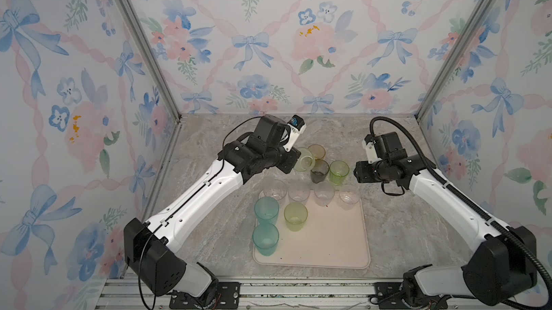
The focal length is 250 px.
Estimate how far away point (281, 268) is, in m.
0.811
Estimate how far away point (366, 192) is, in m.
0.989
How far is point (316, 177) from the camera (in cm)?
101.4
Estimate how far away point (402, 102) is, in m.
1.235
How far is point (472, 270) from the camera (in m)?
0.452
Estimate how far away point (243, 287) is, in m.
0.780
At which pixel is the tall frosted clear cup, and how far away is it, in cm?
(299, 190), 93.6 cm
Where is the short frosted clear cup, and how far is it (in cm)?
(324, 192), 94.9 cm
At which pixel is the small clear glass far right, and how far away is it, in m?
(348, 195), 0.947 m
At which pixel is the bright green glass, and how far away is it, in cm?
(336, 172), 102.9 cm
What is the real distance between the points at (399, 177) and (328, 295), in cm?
44.0
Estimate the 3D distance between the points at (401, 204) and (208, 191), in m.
0.765
